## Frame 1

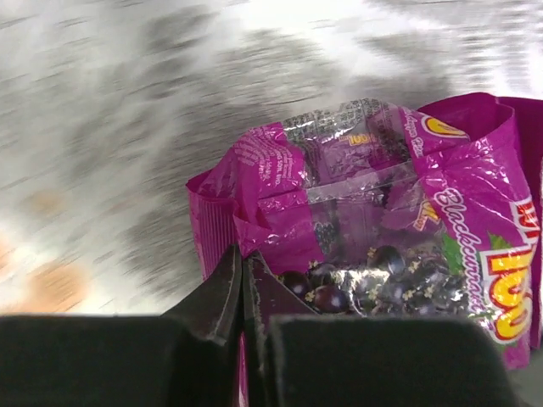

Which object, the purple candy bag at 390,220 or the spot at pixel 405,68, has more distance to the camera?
The farther one is the spot at pixel 405,68.
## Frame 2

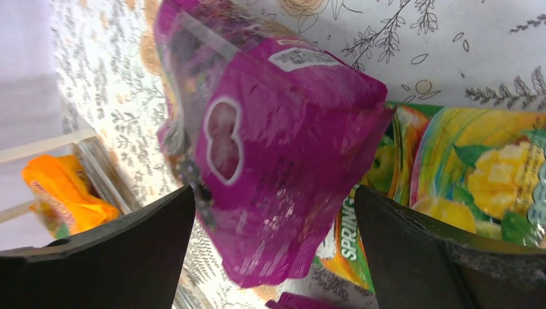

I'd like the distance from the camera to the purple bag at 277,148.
Looks like 4.3in.
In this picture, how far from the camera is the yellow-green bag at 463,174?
That's 4.7in.
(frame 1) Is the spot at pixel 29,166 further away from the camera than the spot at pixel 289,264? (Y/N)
Y
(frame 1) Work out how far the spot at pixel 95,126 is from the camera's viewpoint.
It's about 6.7in away.
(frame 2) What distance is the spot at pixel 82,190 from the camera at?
It's 15.0in away.
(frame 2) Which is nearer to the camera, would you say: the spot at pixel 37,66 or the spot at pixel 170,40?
The spot at pixel 170,40, by the look of it.
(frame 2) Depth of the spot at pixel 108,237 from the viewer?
Around 3.1in.
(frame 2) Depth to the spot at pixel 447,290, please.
Approximately 2.7in.
